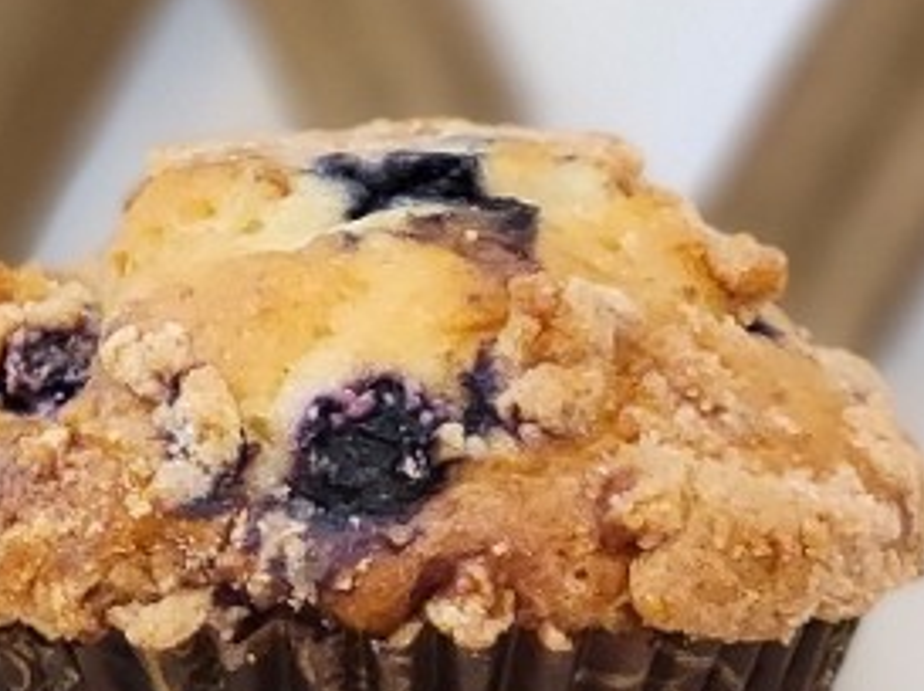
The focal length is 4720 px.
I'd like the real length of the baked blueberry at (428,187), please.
Approximately 0.021 m
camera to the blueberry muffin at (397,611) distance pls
Approximately 0.401 m
